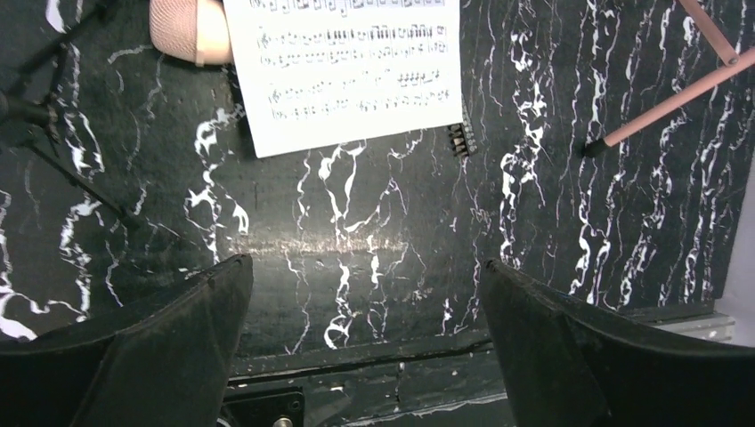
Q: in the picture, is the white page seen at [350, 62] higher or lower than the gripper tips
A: higher
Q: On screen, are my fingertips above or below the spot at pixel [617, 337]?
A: above
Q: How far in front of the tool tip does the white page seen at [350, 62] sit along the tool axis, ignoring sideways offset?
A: 22.3 centimetres
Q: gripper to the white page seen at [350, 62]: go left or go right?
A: left
